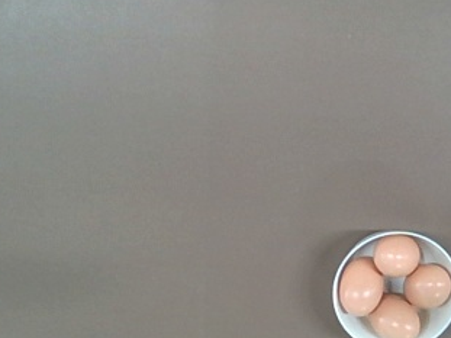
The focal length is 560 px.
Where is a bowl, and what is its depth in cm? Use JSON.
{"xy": [437, 319], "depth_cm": 53.2}
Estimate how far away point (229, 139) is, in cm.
53.7
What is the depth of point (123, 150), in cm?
53.8
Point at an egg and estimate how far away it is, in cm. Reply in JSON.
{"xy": [395, 319], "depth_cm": 51.3}
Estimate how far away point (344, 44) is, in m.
0.522
